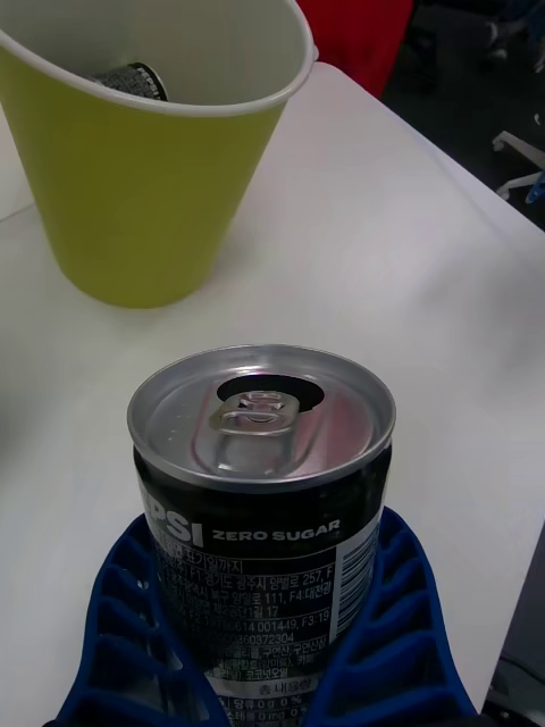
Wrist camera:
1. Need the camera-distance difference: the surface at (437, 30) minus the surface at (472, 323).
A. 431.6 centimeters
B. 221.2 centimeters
B.
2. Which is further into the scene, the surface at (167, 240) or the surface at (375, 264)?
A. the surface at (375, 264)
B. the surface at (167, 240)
A.
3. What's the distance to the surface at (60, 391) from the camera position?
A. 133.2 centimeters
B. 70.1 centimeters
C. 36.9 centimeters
C.
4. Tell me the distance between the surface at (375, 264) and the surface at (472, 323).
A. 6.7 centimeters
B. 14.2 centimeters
B.
